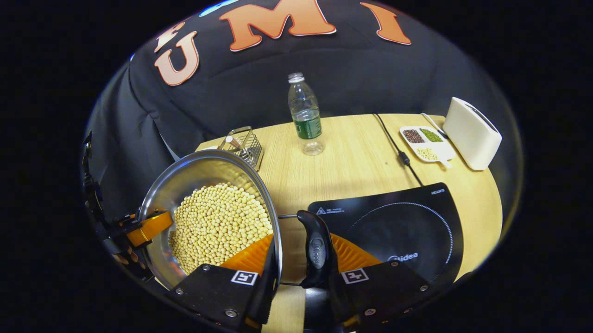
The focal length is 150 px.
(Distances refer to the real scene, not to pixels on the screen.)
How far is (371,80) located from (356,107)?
15.0 cm

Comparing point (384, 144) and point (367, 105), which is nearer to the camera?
point (384, 144)

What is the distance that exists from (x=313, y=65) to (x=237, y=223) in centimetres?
54.0

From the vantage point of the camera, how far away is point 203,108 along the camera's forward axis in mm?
554

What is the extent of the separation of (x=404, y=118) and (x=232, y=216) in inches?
23.81

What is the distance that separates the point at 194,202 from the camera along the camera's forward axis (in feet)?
0.671

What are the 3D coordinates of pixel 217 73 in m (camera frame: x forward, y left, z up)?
(0.388, 0.312, 0.427)

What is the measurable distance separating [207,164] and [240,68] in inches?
17.95

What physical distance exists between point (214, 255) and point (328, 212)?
0.179 meters

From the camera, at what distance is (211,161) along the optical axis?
185mm

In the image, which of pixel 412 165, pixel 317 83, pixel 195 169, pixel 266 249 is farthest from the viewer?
pixel 317 83

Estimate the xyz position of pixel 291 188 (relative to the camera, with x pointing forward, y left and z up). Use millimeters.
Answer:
(317, 12, -47)

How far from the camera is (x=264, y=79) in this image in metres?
0.433

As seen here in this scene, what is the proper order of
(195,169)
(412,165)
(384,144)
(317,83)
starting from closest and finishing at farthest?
1. (195,169)
2. (412,165)
3. (384,144)
4. (317,83)

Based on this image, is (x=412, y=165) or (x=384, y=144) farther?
(x=384, y=144)

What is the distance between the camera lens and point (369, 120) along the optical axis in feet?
1.444

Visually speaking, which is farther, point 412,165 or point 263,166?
point 263,166

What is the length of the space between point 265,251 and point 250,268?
2.5 centimetres

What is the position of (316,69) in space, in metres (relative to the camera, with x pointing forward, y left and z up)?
(0.390, -0.064, 0.389)

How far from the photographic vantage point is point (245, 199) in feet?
0.648

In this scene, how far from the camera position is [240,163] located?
0.161 metres

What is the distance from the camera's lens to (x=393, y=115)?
44.0 cm

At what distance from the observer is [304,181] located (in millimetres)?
324
